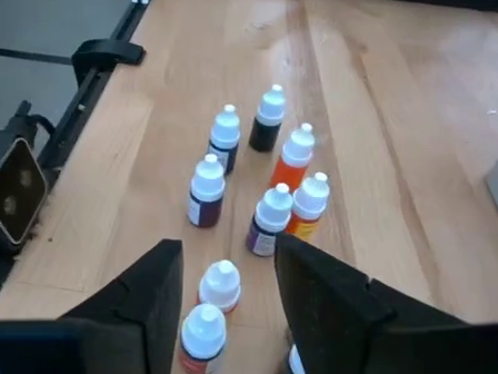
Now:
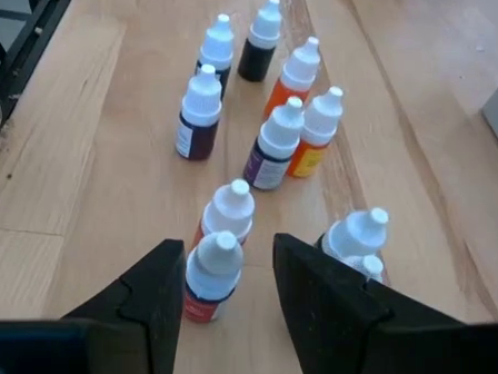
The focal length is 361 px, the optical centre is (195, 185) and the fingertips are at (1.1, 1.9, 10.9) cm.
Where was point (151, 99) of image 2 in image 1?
[171, 170]
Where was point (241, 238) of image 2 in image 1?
[229, 306]
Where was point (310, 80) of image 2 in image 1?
[307, 158]
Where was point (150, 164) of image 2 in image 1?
[166, 229]
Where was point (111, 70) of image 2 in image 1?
[138, 143]
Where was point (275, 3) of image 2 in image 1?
[277, 90]
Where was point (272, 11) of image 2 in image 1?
[276, 96]
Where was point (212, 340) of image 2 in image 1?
out of view
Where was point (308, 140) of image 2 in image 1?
[300, 216]
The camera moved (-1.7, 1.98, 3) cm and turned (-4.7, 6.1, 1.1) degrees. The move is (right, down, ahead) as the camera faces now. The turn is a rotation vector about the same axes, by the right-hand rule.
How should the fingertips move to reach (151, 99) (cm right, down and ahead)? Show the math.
Match in image 1: (171, 170)
Lens distortion: small
Without the rotation = (171, 170) rotated by (4.7, -6.1, -1.1) degrees = (131, 141)
Shift in y = 141 - 99 = 42 px
Pixels from centre = 141 - 185 = -44 px
Depth = (focal length × move down - pixels from centre × move ahead) / shift = (361 × 1.98 - (-44) × 3) / 42 = (714.78 - (-132)) / 42 = 846.78 / 42 = 20.2 cm
Right of the camera = (x - centre x) × depth / focal length = (151 - 195) × 20.2 / 361 = -2.5 cm
Down from the camera = (y - centre y) × depth / focal length = (99 - 185) × 20.2 / 361 = -4.8 cm
From the fingertips = (right, down, depth) - fingertips = (-2.5, -4.8, 20.2) - (1.1, 1.9, 10.9) = (-3.6, -6.7, 9.3) cm
Between the fingers? no
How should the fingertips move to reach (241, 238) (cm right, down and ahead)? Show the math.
Match in image 1: (229, 306)
Lens distortion: small
Without the rotation = (229, 306) rotated by (4.7, -6.1, -1.1) degrees = (192, 273)
Shift in x = 192 - 241 = -49 px
Pixels from centre = 192 - 195 = -3 px
Depth = (focal length × move right - pixels from centre × move ahead) / shift = (361 × (-1.7) - (-3) × 3) / (-49) = (-613.7 - (-9)) / (-49) = -604.7 / (-49) = 12.3 cm
Right of the camera = (x - centre x) × depth / focal length = (241 - 195) × 12.3 / 361 = 1.6 cm
Down from the camera = (y - centre y) × depth / focal length = (238 - 185) × 12.3 / 361 = 1.8 cm
From the fingertips = (right, down, depth) - fingertips = (1.6, 1.8, 12.3) - (1.1, 1.9, 10.9) = (0.5, -0.1, 1.4) cm
Between the fingers? maybe
